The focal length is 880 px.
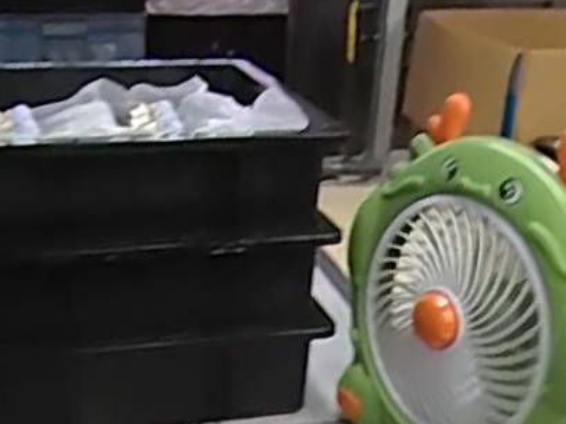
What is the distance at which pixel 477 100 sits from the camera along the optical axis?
4.761 feet

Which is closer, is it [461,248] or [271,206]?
[461,248]

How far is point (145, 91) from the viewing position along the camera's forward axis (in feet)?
3.270

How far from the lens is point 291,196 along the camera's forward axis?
783 millimetres

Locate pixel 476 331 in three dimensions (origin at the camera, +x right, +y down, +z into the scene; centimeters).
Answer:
(13.2, 8.3, 61.9)

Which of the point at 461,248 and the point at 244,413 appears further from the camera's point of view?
the point at 244,413

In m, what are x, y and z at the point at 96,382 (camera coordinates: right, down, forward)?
(-0.156, 0.143, 0.726)

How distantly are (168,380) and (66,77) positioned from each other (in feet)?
1.663

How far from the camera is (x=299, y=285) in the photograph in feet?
2.346

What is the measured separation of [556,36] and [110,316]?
3.319 ft

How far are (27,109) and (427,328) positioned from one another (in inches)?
21.67

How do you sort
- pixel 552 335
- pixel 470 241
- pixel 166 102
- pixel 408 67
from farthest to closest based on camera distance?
pixel 408 67 → pixel 166 102 → pixel 470 241 → pixel 552 335

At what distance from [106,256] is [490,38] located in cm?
92.6

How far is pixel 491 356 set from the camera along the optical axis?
61.0 centimetres

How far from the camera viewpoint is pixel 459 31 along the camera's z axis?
4.568 ft

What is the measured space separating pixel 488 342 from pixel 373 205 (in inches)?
5.86

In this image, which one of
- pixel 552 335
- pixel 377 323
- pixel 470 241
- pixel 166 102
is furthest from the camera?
pixel 166 102

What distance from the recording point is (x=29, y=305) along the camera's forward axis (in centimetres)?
68.4

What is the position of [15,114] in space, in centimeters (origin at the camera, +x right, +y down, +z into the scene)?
(-30.1, -11.0, 97.7)

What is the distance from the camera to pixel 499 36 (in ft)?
4.652

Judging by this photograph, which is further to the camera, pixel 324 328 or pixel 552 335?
pixel 324 328

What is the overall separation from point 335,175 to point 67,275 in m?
0.811

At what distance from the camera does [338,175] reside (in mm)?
1442
